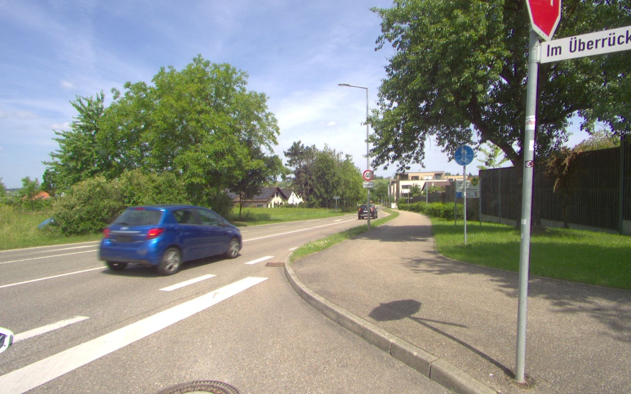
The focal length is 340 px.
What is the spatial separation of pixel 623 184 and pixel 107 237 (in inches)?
660

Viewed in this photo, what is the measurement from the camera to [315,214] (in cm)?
4811

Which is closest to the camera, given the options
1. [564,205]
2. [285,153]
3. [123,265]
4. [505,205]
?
[123,265]

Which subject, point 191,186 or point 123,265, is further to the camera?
point 191,186

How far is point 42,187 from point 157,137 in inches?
531

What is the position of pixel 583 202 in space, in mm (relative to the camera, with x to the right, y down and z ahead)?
(11546, 245, 14617)

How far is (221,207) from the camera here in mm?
24754

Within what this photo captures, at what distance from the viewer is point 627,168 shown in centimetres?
1242

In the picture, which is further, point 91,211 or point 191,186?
point 191,186

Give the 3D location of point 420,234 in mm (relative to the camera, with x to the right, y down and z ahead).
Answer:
(4741, 1637, 15303)

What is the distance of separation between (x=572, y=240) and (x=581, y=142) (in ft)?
29.8

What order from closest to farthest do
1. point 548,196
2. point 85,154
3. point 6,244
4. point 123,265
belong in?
point 123,265 < point 6,244 < point 548,196 < point 85,154

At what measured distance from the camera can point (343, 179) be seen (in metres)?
72.5

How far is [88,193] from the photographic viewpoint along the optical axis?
1493 centimetres

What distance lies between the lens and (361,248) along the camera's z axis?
10.6 metres

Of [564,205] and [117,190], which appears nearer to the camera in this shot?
[564,205]

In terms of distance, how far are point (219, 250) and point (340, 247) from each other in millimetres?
3955

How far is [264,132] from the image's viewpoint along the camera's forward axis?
2741 centimetres

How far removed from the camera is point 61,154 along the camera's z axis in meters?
23.1

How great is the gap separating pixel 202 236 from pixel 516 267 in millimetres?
6706

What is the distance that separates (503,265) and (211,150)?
19106 mm

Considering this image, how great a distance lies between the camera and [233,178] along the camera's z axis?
25.2 m

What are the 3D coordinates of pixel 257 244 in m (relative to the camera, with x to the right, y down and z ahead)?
(-2.28, 1.79, 13.12)
